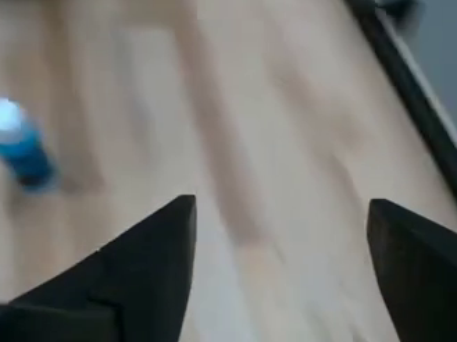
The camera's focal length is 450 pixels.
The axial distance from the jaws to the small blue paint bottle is 19.7cm.
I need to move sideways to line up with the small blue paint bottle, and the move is 17.2cm left.
